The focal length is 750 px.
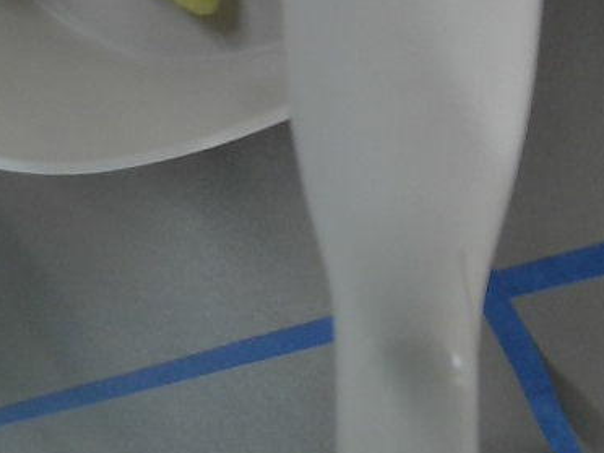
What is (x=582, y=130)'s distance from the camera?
191mm

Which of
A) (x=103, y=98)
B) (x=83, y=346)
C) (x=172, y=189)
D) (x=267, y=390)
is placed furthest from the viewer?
(x=83, y=346)

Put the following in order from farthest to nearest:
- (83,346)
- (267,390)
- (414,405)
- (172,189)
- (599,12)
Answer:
(83,346)
(267,390)
(172,189)
(599,12)
(414,405)

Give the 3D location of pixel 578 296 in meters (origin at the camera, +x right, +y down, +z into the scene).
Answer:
(0.081, 0.020, 0.218)

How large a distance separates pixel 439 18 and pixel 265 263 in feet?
0.478

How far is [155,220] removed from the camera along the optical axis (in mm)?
269

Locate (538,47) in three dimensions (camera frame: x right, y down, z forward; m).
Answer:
(0.060, -0.045, 0.185)

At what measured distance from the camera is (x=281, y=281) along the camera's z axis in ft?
0.856

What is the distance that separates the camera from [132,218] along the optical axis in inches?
10.74

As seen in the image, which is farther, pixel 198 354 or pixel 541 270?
pixel 198 354

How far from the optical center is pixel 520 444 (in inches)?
10.08

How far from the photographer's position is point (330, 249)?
139 mm

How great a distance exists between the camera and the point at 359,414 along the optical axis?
0.446 ft

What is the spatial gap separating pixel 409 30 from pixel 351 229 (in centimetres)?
3.7

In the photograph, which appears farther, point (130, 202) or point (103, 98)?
point (130, 202)

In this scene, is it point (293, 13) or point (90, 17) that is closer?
point (293, 13)

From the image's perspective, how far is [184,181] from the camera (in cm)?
25.4

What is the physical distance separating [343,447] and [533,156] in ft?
0.333

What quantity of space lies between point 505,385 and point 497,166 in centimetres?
13.0

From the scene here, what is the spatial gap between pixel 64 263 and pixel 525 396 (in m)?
0.179

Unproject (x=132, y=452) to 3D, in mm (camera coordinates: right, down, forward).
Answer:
(-76, 101, 350)

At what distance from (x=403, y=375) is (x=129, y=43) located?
0.140 m

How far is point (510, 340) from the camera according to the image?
23.6 centimetres
